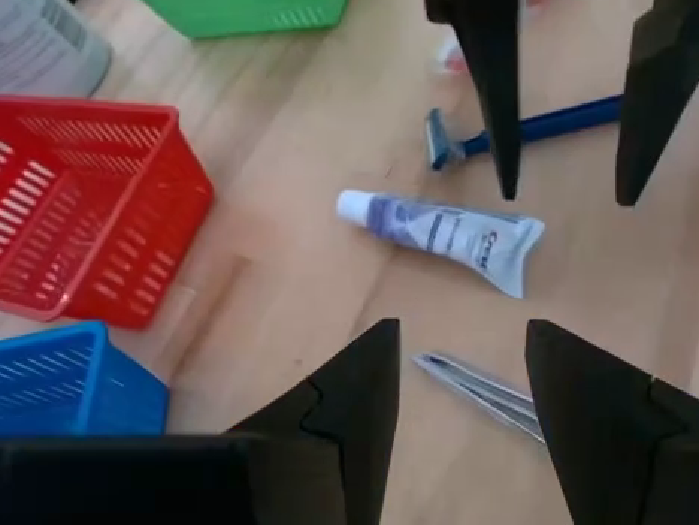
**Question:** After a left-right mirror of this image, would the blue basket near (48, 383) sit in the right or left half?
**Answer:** right

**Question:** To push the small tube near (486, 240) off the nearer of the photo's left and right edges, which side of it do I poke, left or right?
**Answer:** left

